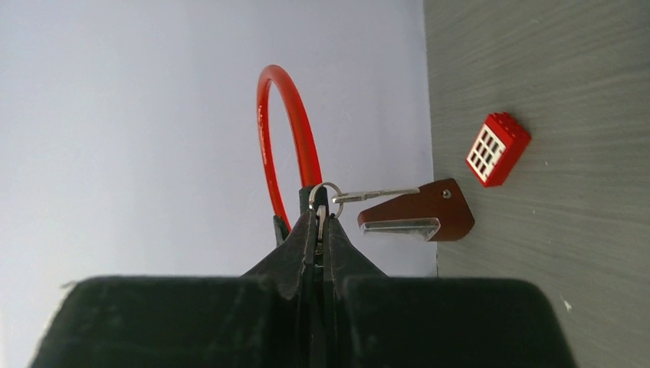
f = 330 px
Q1. The surface at 394,304 vs the surface at 604,21: is the first one nearer the camera? Write 1 for yes and 0 for no.
A1. 1

Q2. the surface at 408,249 vs the surface at 89,225, which is further away
A2. surface at 408,249

Q3. Which of these two is further from the camera: the surface at 184,166, the surface at 592,174?
A3. surface at 184,166

Q4. Taking depth into account, what's the distance between the surface at 11,206 and the surface at 604,21? Use inches.
A4. 37.9

Q5. what depth is the surface at 11,206 at
Use inches.
A5. 24.6

Q6. How far is the surface at 89,225 to the surface at 592,174? Use inches.
A6. 32.9

